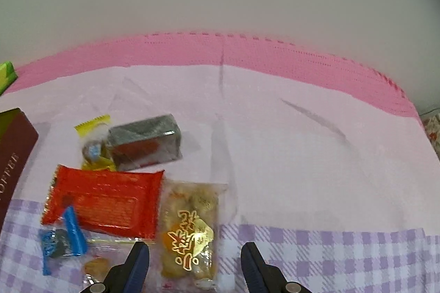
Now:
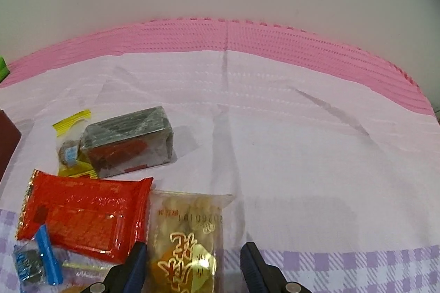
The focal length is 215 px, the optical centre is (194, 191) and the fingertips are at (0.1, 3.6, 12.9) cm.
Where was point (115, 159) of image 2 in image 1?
[134, 155]
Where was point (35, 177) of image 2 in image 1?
[58, 170]
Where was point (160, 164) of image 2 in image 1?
[169, 160]
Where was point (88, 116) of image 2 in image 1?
[107, 120]
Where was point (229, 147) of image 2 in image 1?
[224, 148]
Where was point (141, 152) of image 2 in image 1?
[155, 150]
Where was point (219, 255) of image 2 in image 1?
[216, 227]
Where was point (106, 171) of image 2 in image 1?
[125, 166]
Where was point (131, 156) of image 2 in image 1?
[146, 153]
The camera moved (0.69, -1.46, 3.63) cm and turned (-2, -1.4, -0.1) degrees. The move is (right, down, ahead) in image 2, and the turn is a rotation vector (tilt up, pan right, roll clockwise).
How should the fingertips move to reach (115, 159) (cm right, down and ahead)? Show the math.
In image 1: (134, 155)
Lens distortion: too large to triangulate
Estimated depth ≈ 13.9 cm
Right of the camera ≈ -5.4 cm
Down from the camera ≈ -2.2 cm
From the fingertips = (right, down, depth) − fingertips = (-5.4, -2.2, 13.9) − (0.1, 3.6, 12.9) = (-5.5, -5.8, 1.0) cm
Between the fingers? no
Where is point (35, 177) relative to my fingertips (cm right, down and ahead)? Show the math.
In image 1: (58, 170)
Lens distortion: too large to triangulate
Estimated depth ≈ 14.4 cm
Right of the camera ≈ -13.3 cm
Down from the camera ≈ -1.2 cm
From the fingertips = (right, down, depth) − fingertips = (-13.3, -1.2, 14.4) − (0.1, 3.6, 12.9) = (-13.4, -4.8, 1.5) cm
Between the fingers? no
